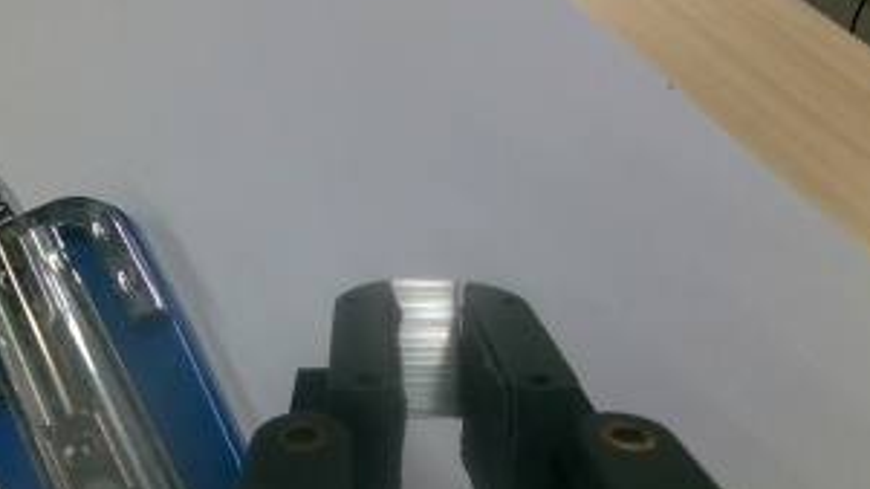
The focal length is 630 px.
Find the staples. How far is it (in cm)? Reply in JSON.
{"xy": [429, 342], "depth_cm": 10.1}
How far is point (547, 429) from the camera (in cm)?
7.5
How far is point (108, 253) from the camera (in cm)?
16.2
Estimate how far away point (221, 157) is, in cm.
19.6
